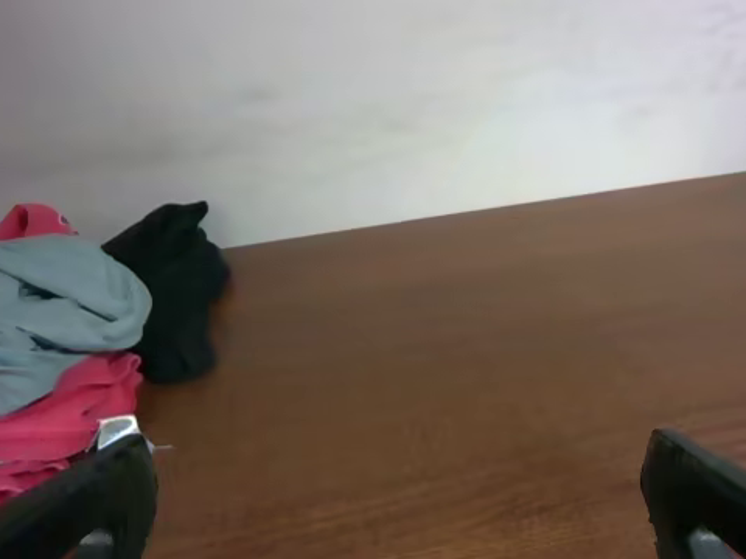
If this photo were cut into a left photo and a right photo, which one, left or right, would the pale grey-blue T-shirt at (11,317) mostly be missing from?
Answer: right
For someone behind the camera facing the same way, is the black garment at (182,288) on their right-hand side?
Answer: no
